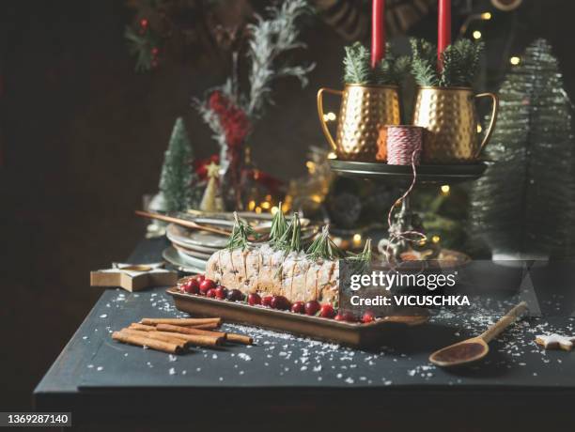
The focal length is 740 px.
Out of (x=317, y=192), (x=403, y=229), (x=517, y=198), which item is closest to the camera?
(x=403, y=229)

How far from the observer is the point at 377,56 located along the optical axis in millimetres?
1338

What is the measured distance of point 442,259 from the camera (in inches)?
56.1

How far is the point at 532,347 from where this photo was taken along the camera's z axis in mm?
1086

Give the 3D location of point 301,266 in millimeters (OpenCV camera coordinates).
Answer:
(21, 77, 1145)

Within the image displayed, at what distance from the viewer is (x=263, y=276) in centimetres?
117

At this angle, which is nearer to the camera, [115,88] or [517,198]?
[517,198]

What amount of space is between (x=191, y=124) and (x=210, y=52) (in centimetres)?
25

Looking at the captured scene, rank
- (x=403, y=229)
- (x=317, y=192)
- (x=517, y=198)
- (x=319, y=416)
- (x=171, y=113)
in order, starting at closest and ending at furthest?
(x=319, y=416) < (x=403, y=229) < (x=517, y=198) < (x=317, y=192) < (x=171, y=113)

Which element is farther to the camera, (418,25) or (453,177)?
(418,25)

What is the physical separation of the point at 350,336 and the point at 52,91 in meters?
1.77

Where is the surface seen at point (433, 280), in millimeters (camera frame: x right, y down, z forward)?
(236, 104, 1201)

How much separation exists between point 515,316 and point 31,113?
1.82 metres

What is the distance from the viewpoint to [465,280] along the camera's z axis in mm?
1480

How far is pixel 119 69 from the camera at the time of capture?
2.46 metres

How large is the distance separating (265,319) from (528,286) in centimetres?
54

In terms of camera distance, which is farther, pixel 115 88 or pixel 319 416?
pixel 115 88

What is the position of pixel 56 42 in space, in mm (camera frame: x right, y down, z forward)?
(-756, -568, 2439)

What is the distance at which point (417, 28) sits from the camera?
2.36 m

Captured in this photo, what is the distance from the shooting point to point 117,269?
146 cm

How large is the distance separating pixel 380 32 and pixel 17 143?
1559 millimetres

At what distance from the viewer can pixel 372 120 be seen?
1.30m

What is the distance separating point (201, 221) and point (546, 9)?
1.39 meters
